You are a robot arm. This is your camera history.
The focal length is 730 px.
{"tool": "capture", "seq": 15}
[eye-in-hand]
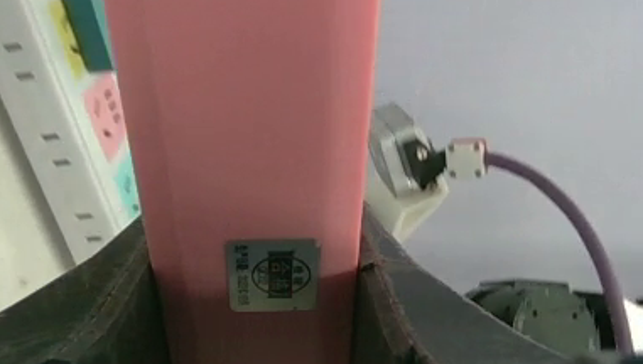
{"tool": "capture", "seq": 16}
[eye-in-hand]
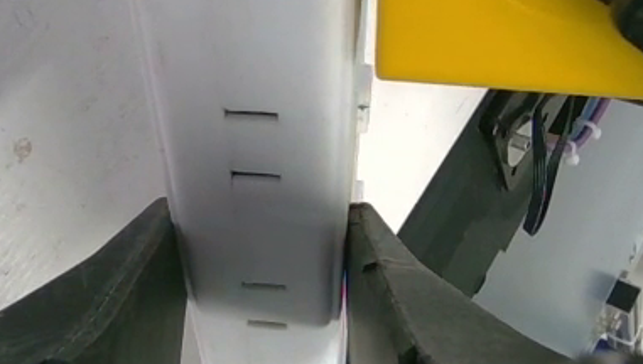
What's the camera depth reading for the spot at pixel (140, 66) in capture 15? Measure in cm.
around 8.4 cm
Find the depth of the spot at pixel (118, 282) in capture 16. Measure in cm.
around 9.9 cm
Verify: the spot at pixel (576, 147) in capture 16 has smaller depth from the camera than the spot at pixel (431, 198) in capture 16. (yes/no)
no
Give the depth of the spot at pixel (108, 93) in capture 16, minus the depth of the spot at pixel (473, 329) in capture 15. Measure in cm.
10.4 cm
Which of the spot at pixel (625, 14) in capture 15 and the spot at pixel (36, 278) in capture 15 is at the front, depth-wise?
the spot at pixel (36, 278) in capture 15
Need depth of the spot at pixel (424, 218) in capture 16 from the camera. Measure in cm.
around 36.7 cm
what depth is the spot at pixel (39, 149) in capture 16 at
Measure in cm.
around 17.7 cm
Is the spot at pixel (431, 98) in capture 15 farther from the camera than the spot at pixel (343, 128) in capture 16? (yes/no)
yes
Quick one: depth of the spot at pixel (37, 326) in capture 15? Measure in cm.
around 8.4 cm
